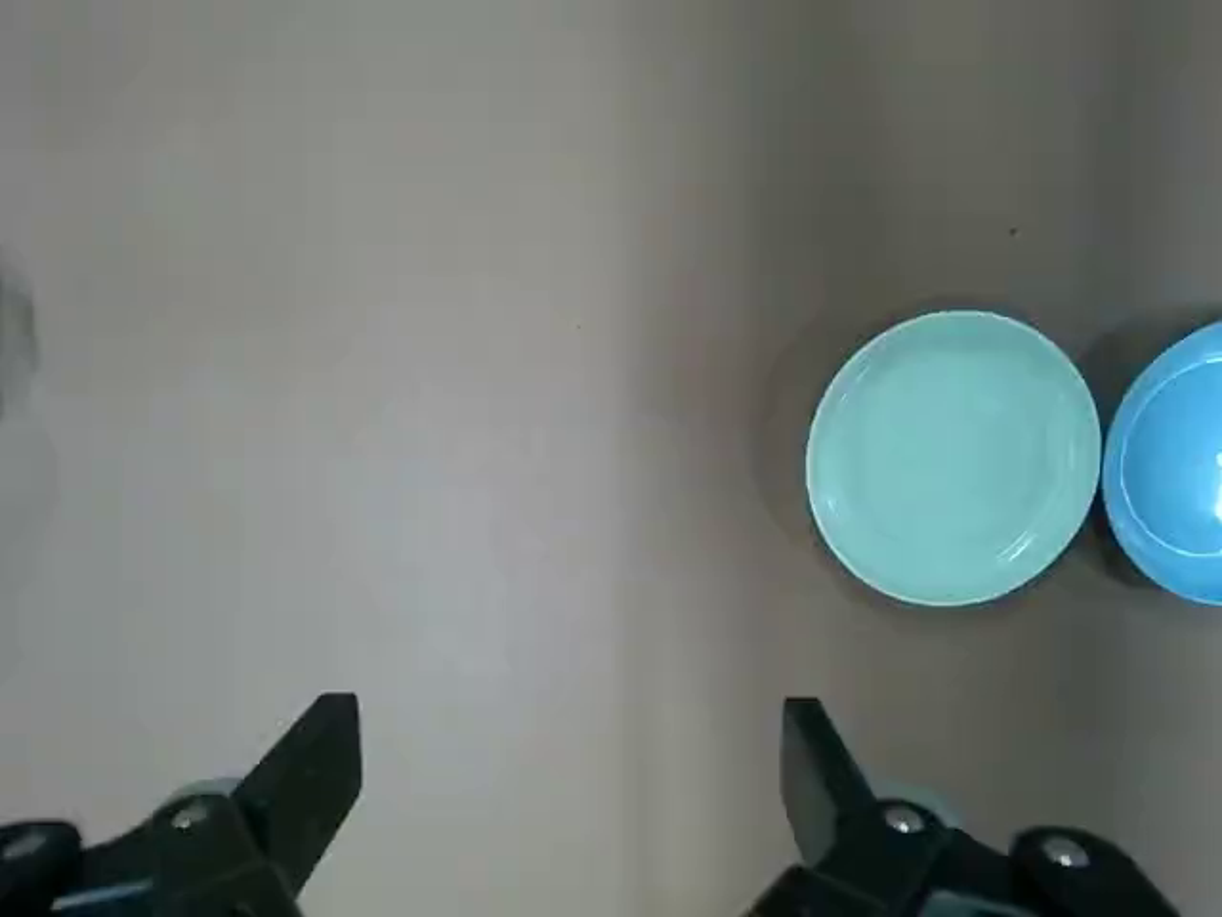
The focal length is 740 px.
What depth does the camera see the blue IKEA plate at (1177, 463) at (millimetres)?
~508 millimetres
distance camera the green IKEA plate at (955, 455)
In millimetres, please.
~510 millimetres
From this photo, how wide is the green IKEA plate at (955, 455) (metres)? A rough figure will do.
~0.20 metres
